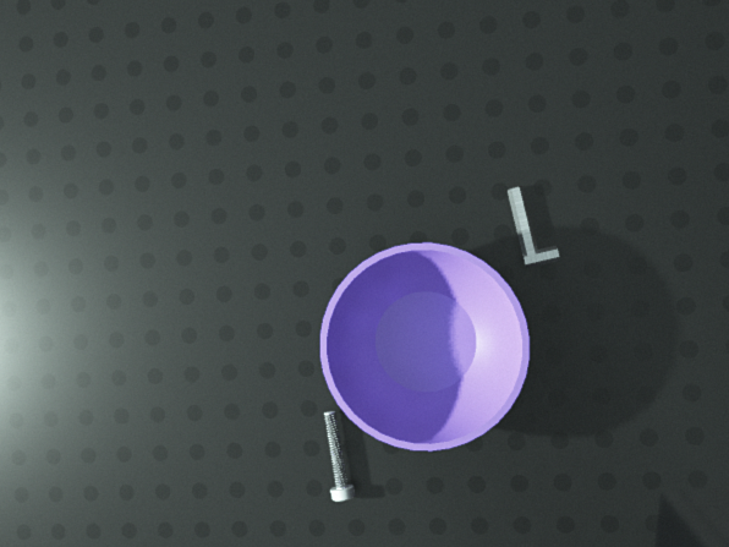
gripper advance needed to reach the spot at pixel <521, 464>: 265 millimeters
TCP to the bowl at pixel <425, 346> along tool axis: 284 millimeters
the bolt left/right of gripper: Right
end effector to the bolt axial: 272 millimeters
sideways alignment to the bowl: 53 millimeters right
